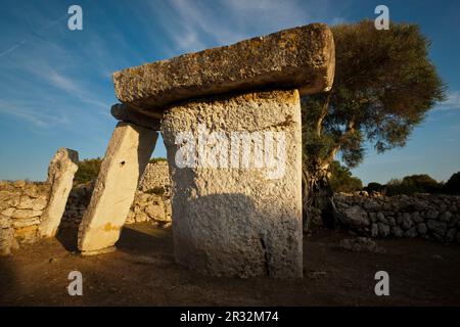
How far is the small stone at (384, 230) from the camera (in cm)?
706.8
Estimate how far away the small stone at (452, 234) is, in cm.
659.4
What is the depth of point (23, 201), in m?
5.617
